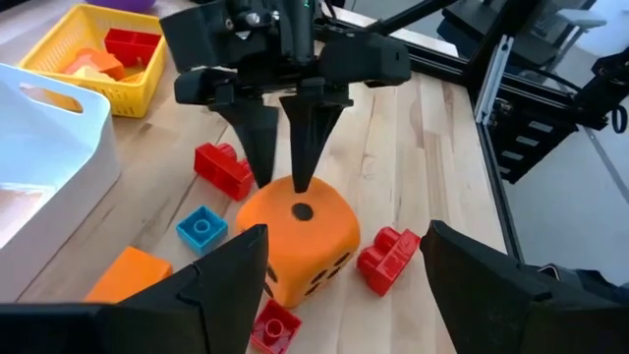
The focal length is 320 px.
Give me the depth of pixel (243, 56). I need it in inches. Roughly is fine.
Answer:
Roughly 7 inches.
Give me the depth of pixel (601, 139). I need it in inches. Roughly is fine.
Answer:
Roughly 93 inches.
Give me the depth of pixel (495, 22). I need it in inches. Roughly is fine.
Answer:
Roughly 21 inches.
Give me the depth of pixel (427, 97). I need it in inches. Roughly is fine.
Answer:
Roughly 22 inches.
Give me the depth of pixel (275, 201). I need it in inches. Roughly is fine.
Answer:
Roughly 10 inches.
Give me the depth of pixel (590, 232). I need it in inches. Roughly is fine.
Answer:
Roughly 66 inches.
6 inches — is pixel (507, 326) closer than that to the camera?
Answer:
Yep.
